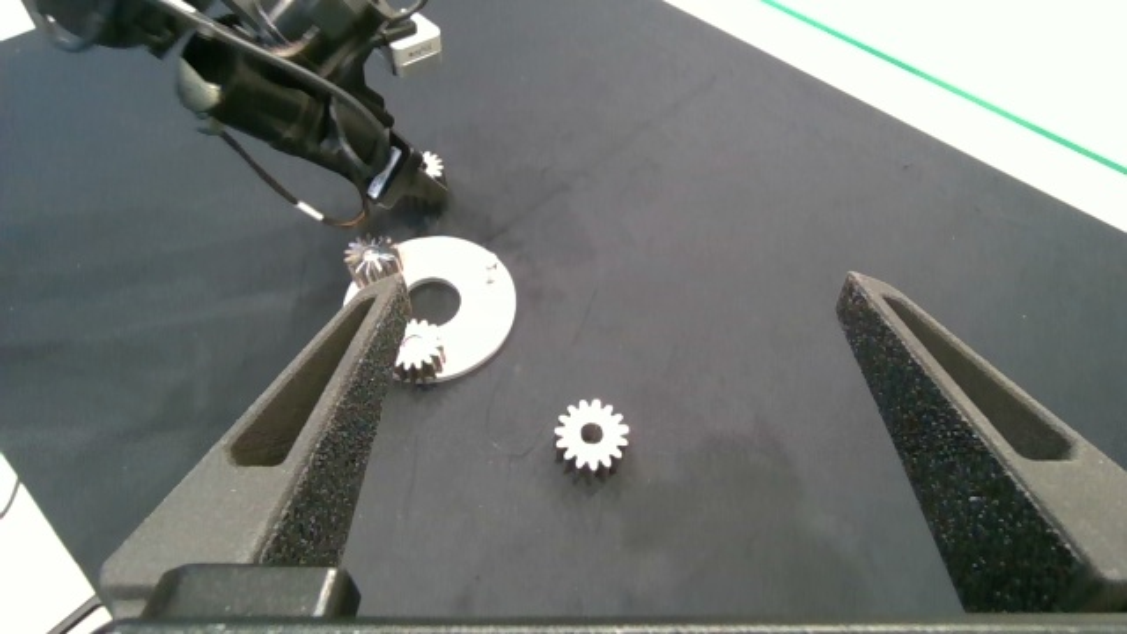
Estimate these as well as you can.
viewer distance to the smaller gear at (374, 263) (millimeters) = 461
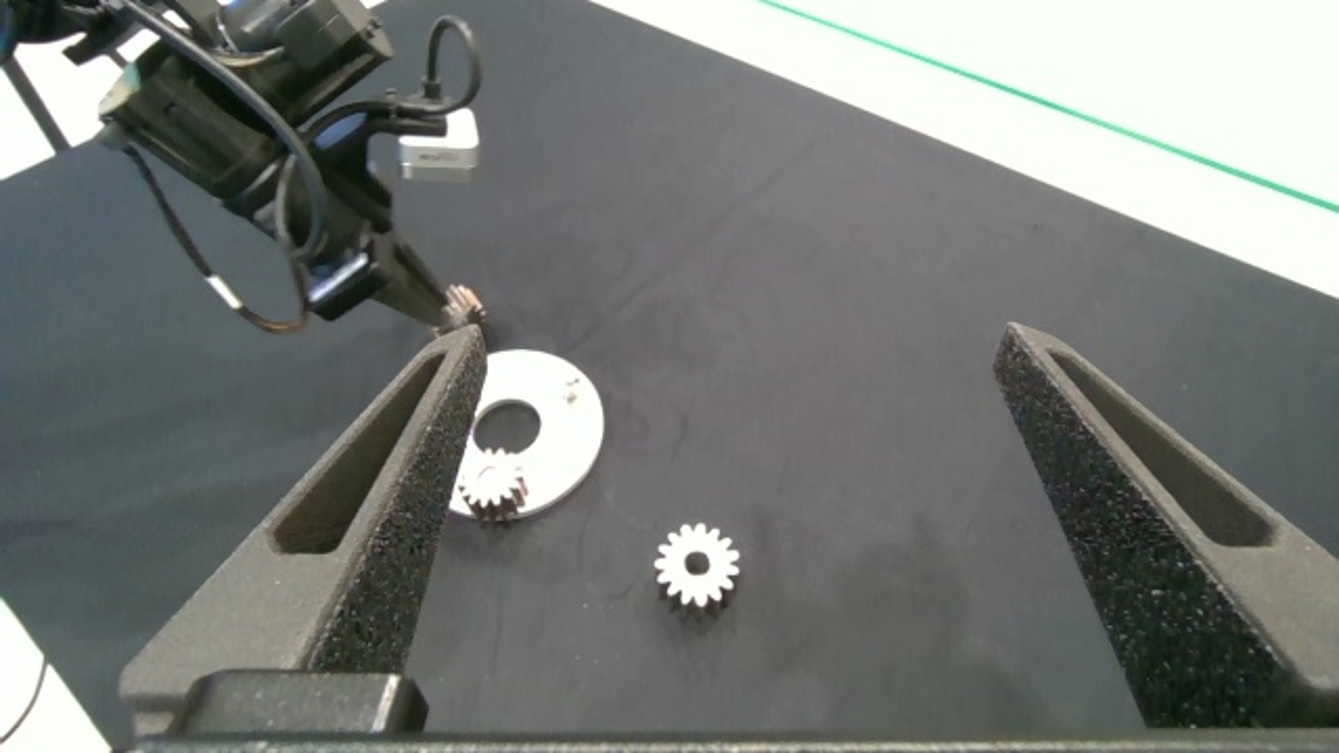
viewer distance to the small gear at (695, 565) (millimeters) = 425
